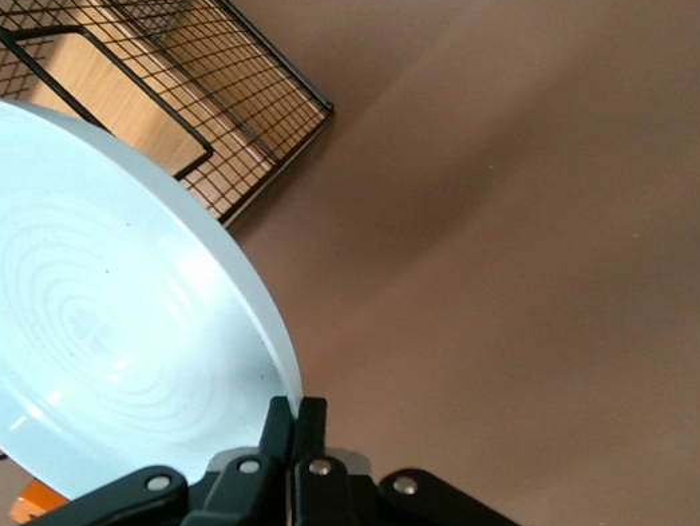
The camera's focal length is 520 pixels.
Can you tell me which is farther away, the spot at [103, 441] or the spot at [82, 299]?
The spot at [103, 441].

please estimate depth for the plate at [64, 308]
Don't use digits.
Twenty-one centimetres.

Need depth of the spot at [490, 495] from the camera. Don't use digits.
Sixty-six centimetres.

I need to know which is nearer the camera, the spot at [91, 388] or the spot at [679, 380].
The spot at [91, 388].

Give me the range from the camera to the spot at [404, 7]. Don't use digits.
Forty-one centimetres.

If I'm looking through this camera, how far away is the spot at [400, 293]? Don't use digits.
Fifty-four centimetres.

